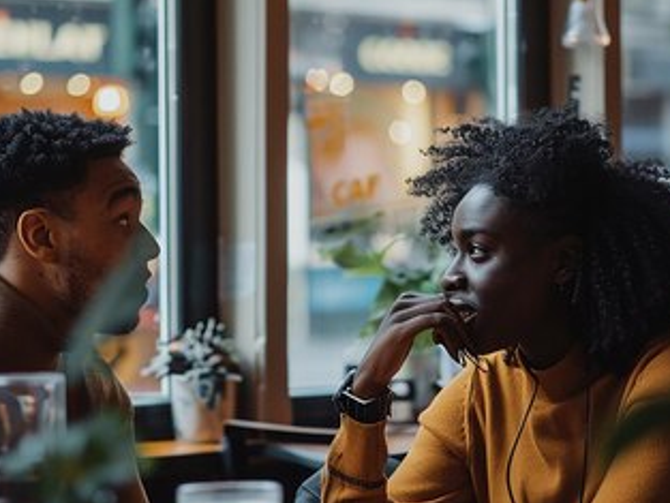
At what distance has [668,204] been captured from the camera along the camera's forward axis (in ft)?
8.55

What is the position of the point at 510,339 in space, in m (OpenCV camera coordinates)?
(0.25, 0.13, 2.56)

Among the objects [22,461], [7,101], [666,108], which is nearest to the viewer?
[22,461]

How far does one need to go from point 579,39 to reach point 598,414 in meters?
2.94

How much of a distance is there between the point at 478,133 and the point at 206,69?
2222mm

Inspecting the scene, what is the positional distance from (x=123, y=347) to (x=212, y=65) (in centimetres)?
384

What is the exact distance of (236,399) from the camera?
4.75 metres

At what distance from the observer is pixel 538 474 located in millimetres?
2508

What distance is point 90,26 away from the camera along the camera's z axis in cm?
476

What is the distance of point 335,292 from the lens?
5115 millimetres

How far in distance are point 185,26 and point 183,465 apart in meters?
1.24

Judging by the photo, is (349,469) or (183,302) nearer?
(349,469)

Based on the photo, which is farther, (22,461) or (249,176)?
(249,176)

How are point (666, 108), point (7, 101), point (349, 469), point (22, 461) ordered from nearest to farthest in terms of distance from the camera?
point (22, 461), point (349, 469), point (7, 101), point (666, 108)

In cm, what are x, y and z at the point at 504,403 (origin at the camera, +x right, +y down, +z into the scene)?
(25, 22, 261)

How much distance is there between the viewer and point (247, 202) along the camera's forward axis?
4.78m

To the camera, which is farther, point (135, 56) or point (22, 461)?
point (135, 56)

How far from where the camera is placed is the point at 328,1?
5196 mm

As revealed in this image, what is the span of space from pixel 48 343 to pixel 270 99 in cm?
226

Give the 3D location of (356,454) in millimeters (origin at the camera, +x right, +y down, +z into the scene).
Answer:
(31, 297, 2578)

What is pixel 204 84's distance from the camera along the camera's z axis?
4883 millimetres

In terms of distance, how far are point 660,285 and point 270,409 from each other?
234cm

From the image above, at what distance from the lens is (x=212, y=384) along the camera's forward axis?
178 inches
